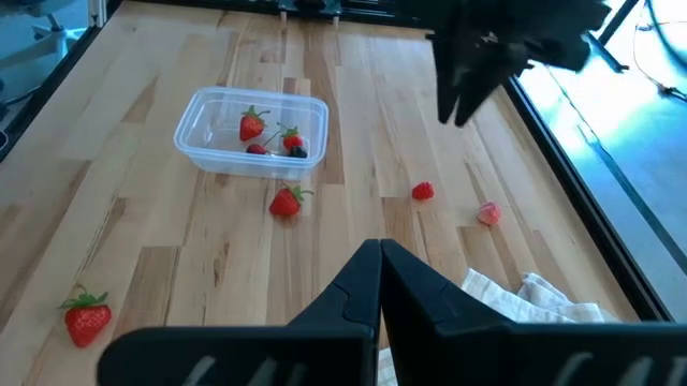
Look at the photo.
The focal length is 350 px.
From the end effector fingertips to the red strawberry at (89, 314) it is 32.1 centimeters.
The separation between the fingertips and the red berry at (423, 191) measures 36.1 centimeters.
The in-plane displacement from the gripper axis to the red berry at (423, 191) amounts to 8.9 centimeters to the right and 10.2 centimeters down.
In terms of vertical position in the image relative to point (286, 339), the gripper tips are further up.
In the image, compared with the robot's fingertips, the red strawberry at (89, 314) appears lower.
